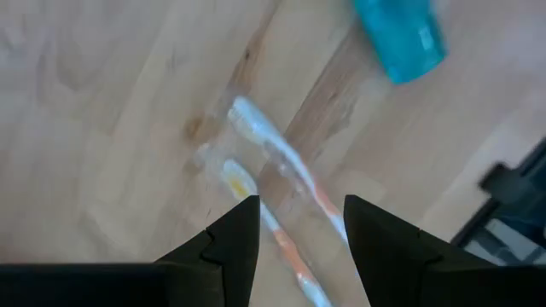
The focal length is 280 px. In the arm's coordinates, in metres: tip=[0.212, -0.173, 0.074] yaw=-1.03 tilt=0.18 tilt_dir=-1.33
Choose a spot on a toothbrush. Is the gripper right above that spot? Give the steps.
Toothbrush: pixel (237, 179)
Where the gripper would land: (269, 137)
Offset right in the image ~ -0.023 m
Offset up in the image ~ -0.031 m
Image right, in the arm's axes = (cos(yaw), sin(yaw)) = (cos(-1.03), sin(-1.03)) = (0.515, -0.857)
Image up, in the arm's axes = (-sin(yaw), cos(yaw)) = (0.857, 0.515)
Move = offset right * image right + offset up * image up = -0.023 * (0.515, -0.857) + (-0.031) * (0.857, 0.515) = (-0.038, 0.004) m
Goal = tip + move = (0.212, -0.173) + (-0.038, 0.004) = (0.174, -0.169) m
Distance to move = sqrt((-0.038)**2 + 0.004**2) = 0.038 m
Lined up (within 0.02 m)? 0.038 >= 0.02, so no
